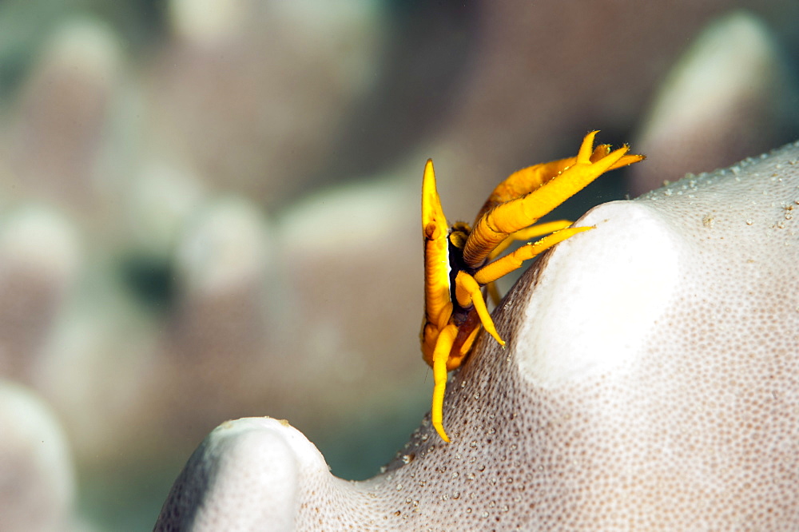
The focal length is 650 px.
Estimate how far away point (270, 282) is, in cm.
4.5
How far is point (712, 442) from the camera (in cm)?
2.8
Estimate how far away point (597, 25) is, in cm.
4.4
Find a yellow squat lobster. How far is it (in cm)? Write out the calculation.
Location: (486, 244)
Endpoints: (431, 414), (594, 131)
Span in pixels = √((594 − 431)² + (414 − 131)²) = 327 px
True span ≈ 1.7 cm
Depth = focal length × true span / span in pixels = 650 × 1.7 / 327 = 3.4 cm
